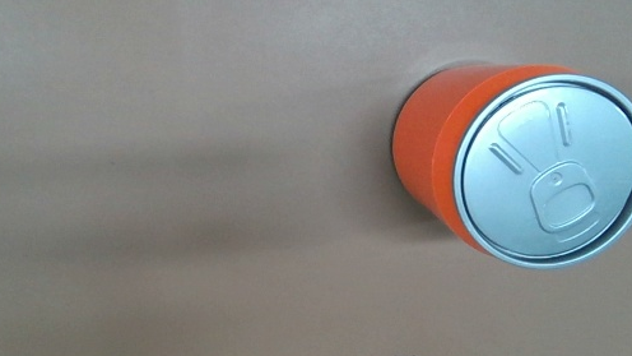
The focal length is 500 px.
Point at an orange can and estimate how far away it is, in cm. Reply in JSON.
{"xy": [529, 157], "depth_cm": 40.9}
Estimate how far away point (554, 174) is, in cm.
41.1
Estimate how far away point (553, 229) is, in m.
0.424
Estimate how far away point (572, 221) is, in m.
0.422
